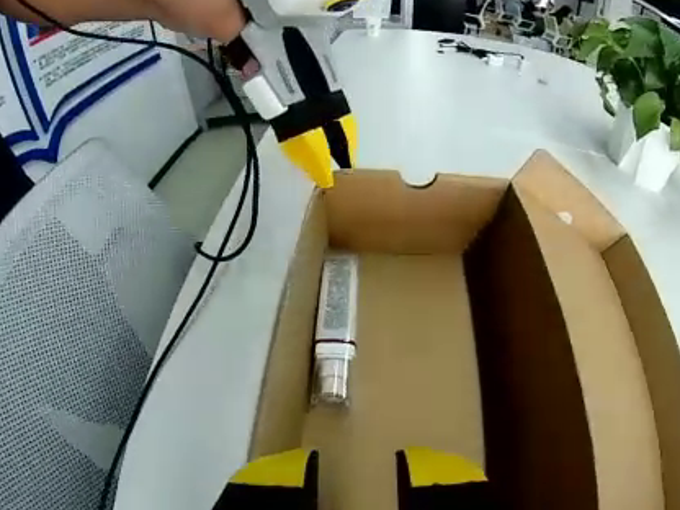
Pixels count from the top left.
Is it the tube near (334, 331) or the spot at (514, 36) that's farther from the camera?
spot at (514, 36)
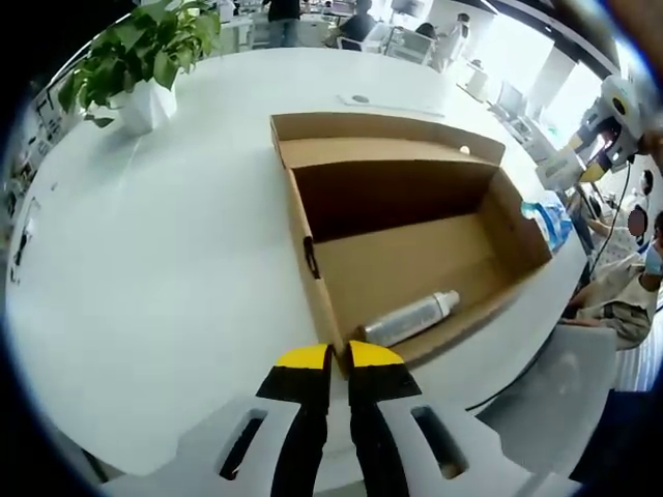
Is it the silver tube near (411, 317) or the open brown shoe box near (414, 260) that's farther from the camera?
open brown shoe box
